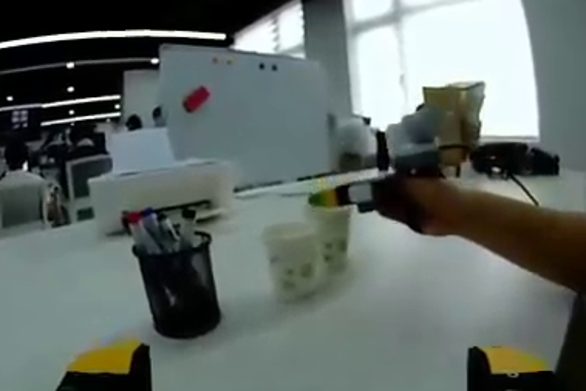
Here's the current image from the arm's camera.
quick q: the whiteboard near [262, 119] or the white paper cup near [293, 244], which is smaller in real life? The white paper cup
quick one: does the white paper cup near [293, 244] move right or left to get to the pen holder near [178, 282]? Left
Starting from the whiteboard near [262, 119], which way in the image do you go to reach the white paper cup near [293, 244]: up or down? Down
In this photo, which way must the whiteboard near [262, 119] travel vertically to reach the pen holder near [178, 282]: up or down? Down
If a person carried the pen holder near [178, 282] to the whiteboard near [262, 119], would they be moving it farther from the camera or closer to the camera? Farther
does moving the whiteboard near [262, 119] to the white paper cup near [293, 244] mean bringing it closer to the camera or farther from the camera? Closer
